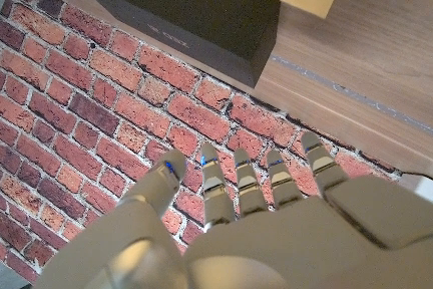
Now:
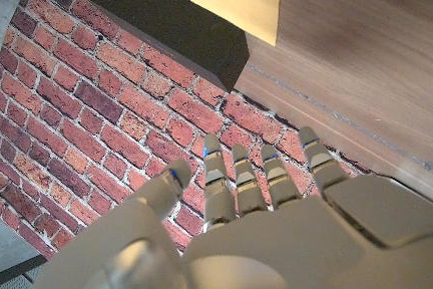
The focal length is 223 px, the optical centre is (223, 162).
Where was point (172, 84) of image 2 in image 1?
[172, 89]
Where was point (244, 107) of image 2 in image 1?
[251, 110]
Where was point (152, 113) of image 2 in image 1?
[151, 122]
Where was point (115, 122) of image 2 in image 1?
[112, 135]
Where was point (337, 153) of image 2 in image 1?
[356, 152]
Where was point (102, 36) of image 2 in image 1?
[95, 44]
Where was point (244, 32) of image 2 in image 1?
[279, 6]
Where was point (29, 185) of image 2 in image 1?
[17, 209]
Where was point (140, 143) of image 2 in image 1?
[139, 156]
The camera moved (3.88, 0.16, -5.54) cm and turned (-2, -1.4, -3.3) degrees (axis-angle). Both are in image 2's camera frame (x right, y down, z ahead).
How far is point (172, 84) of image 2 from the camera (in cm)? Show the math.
Match in image 1: (172, 89)
Lens distortion: small, but non-square pixels can throw off triangulation
Depth by eye ~ 66.3 cm
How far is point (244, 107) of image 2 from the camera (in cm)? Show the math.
Match in image 1: (251, 110)
Lens distortion: small, but non-square pixels can throw off triangulation
Depth by eye ~ 62.1 cm
